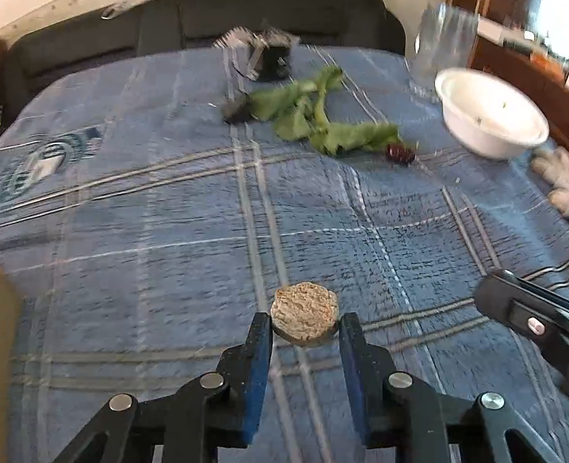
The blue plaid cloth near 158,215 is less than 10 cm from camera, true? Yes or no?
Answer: no
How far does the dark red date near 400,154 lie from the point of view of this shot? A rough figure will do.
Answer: ~26 cm
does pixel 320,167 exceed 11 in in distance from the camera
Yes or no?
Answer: no
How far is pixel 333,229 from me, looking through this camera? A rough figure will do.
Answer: ~20 cm
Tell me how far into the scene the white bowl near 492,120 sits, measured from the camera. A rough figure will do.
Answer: ~31 cm
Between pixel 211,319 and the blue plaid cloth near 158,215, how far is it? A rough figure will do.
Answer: ~9 cm
